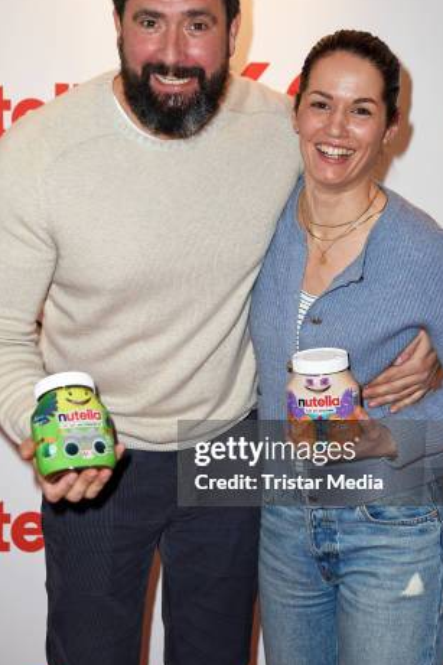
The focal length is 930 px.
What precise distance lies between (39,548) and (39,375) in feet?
2.63

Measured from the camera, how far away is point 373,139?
56.2 inches

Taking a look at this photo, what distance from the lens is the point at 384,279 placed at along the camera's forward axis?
4.51 feet

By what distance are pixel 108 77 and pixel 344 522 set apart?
831 millimetres

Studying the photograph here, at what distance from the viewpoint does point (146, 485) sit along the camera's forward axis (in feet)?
5.29

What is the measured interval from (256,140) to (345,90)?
0.75 feet

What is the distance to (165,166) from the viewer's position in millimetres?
1505

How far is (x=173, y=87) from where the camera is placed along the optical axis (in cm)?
148

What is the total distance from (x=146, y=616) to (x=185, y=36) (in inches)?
54.1

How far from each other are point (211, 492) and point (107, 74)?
746 millimetres

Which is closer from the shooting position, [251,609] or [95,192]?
[95,192]

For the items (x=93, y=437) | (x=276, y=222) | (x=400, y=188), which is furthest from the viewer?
(x=400, y=188)

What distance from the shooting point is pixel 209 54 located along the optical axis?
4.92 feet

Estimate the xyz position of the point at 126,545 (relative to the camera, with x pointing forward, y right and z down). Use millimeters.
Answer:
(1626, -164, 369)

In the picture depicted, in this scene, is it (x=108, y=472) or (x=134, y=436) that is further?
(x=134, y=436)

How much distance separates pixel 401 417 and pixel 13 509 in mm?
1053

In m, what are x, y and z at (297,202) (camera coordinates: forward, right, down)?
(1.56, 0.13, -0.22)

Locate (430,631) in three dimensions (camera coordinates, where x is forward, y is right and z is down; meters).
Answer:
(1.41, 0.32, 0.45)

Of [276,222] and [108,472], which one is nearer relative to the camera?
[108,472]

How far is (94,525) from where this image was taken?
1611 mm

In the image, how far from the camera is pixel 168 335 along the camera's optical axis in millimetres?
1534

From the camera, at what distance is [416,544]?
1.39 metres

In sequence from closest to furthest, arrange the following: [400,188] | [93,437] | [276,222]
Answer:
[93,437] < [276,222] < [400,188]
